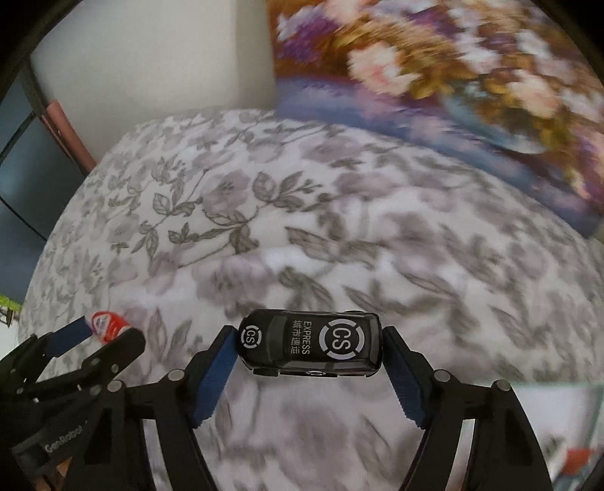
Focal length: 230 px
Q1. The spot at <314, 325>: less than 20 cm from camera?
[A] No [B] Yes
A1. B

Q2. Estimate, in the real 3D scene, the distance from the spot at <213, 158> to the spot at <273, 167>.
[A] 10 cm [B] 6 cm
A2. A

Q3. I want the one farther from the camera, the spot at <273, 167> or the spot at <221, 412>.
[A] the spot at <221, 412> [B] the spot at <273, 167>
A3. B

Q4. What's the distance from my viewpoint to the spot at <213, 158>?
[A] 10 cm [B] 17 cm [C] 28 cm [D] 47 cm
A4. C

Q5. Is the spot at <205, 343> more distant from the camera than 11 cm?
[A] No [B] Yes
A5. B

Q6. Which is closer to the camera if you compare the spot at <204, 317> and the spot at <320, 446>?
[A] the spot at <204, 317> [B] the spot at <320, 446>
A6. B

